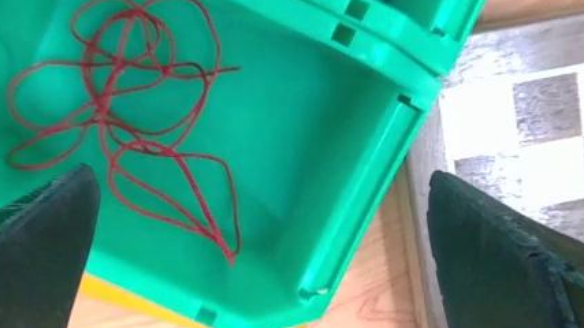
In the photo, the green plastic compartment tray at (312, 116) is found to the right of the gripper.
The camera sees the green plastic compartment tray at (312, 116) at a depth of twenty-eight centimetres.
